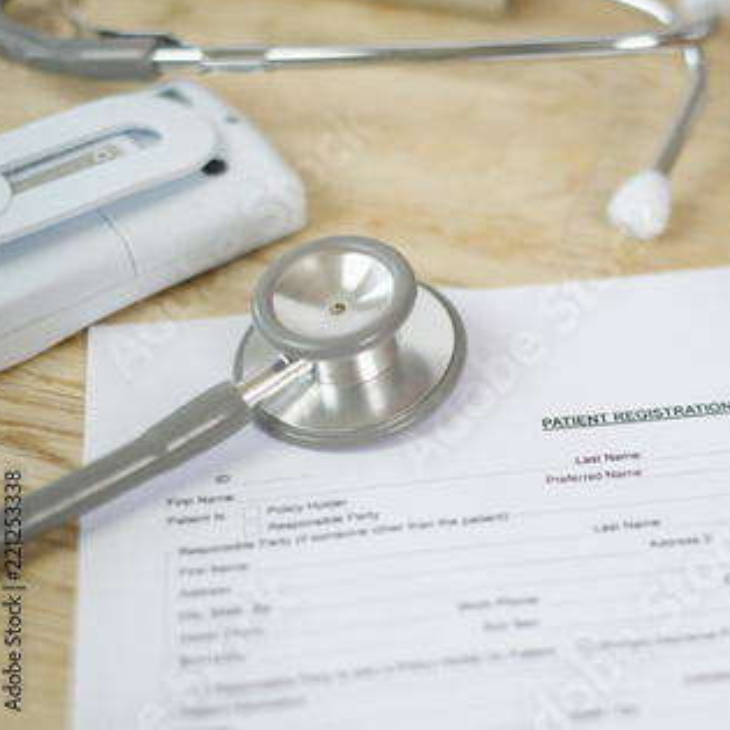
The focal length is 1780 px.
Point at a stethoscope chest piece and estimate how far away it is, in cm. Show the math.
Position in the image: (351, 344)
Edge pixels: (253, 311), (457, 378)
Size in pixels = √((457 − 253)² + (378 − 311)²) = 215 px
True size ≈ 4.5 cm
Distance from the camera = focal length × true size / size in pixels = 1780 × 4.5 / 215 = 37.3 cm
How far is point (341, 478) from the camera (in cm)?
36.7
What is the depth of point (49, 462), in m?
0.371
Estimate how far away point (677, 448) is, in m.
0.374
